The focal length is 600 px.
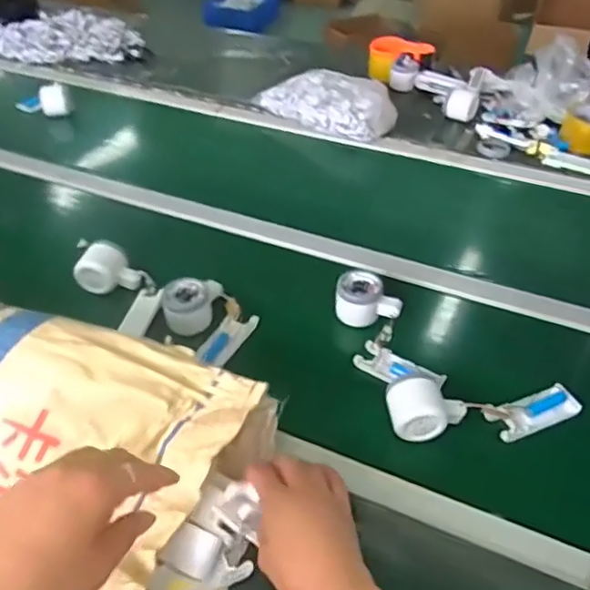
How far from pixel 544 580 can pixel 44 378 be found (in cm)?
49.7

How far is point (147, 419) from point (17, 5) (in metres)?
2.040

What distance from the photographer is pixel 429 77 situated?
1377 millimetres

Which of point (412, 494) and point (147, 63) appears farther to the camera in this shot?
point (147, 63)

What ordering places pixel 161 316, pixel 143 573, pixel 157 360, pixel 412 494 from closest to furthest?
1. pixel 143 573
2. pixel 157 360
3. pixel 412 494
4. pixel 161 316

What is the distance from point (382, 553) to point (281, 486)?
0.549 ft

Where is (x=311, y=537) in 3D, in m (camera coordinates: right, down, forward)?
(0.013, 0.192, 0.471)

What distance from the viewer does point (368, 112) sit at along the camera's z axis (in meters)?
1.157

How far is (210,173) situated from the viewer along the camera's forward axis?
2.084m

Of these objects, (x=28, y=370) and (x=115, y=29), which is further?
(x=115, y=29)

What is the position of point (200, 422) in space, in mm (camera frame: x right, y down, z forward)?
(-86, 116, 541)

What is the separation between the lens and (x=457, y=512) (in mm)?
607

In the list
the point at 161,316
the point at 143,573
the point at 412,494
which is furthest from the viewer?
the point at 161,316

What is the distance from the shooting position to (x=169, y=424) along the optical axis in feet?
1.824

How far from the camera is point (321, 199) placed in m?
1.972

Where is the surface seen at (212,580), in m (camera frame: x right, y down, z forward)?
(-0.074, 0.256, 0.533)

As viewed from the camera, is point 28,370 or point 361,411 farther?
point 361,411

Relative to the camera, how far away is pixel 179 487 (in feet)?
1.784

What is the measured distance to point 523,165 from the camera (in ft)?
3.698

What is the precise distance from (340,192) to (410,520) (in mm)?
1386

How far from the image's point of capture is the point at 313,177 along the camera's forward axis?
6.162ft

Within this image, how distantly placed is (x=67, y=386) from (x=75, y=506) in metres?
0.213

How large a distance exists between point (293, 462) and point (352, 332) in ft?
0.869
